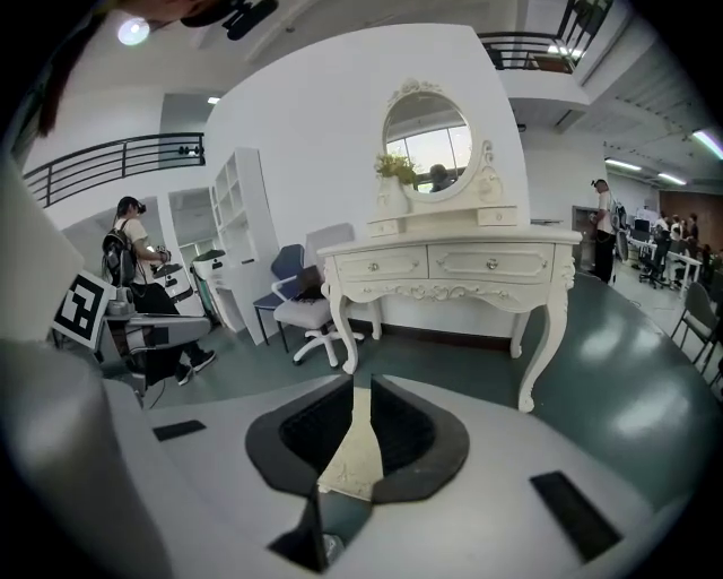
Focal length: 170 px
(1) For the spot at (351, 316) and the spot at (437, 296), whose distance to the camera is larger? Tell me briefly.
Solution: I'd go with the spot at (351, 316).
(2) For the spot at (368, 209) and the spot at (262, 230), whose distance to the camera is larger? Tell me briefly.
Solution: I'd go with the spot at (262, 230).
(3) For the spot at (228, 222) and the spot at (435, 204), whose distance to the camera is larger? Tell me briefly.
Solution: I'd go with the spot at (228, 222).
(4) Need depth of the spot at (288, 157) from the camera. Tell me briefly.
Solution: It's 112.6 centimeters away.
